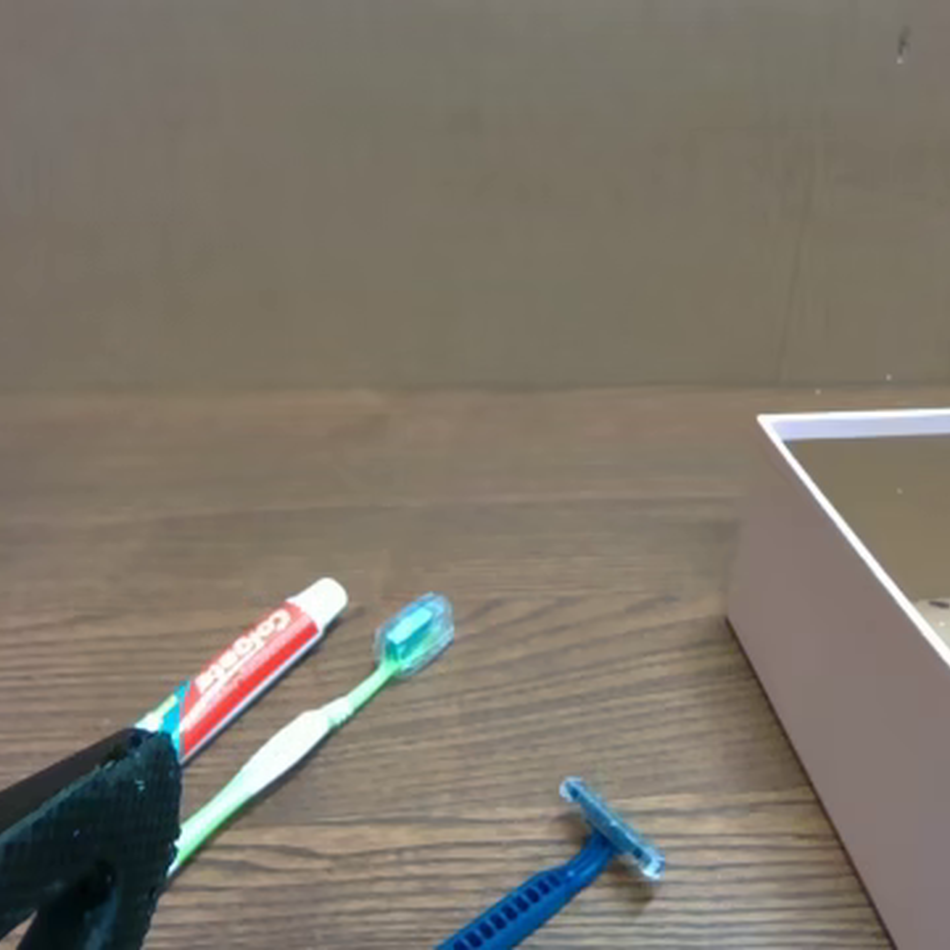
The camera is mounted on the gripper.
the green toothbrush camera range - 35 cm
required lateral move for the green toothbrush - left
